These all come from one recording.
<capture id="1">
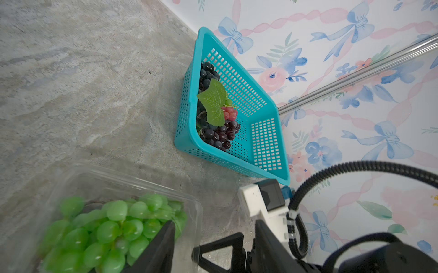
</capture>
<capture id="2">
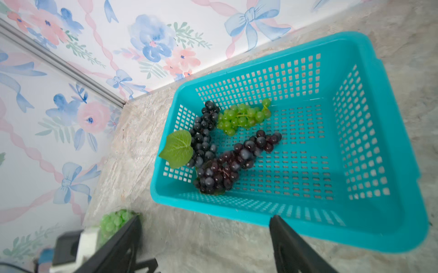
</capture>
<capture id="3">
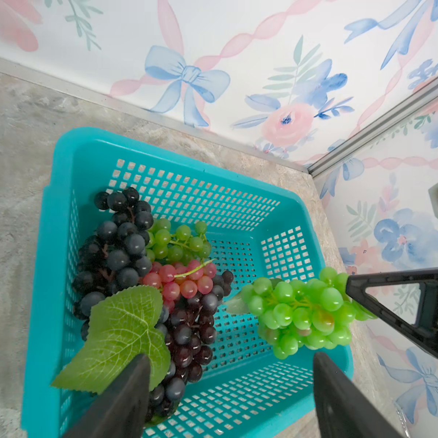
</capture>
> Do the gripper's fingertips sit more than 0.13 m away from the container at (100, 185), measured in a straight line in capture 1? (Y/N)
Y
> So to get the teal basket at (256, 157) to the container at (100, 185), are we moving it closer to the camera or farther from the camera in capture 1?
closer
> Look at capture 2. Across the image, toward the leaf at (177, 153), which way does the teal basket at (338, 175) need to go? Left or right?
left
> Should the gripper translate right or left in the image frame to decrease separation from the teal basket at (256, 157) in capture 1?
right
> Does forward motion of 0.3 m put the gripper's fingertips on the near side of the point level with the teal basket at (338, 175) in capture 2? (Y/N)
N
